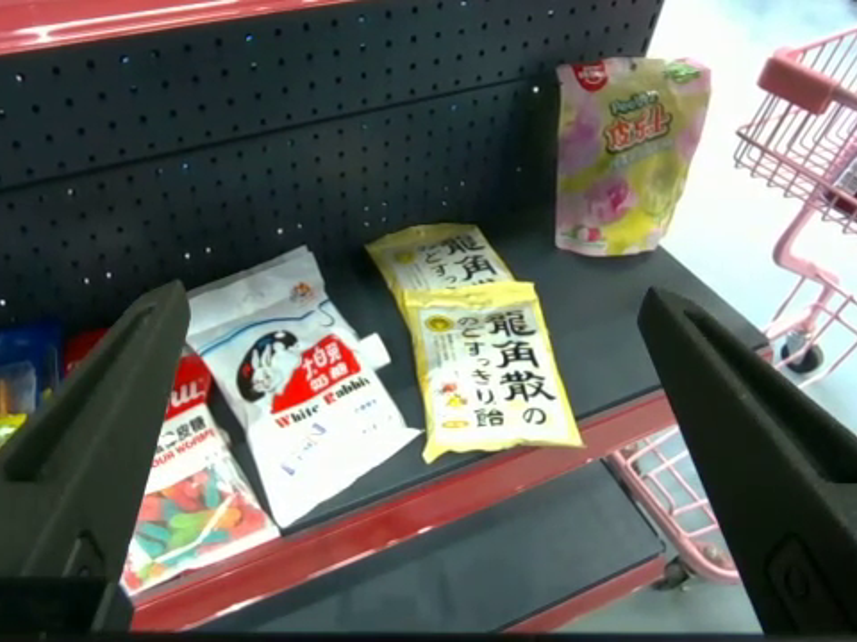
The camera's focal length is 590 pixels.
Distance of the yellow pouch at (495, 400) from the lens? Around 49.8 cm.
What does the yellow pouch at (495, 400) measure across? Roughly 12.1 cm.
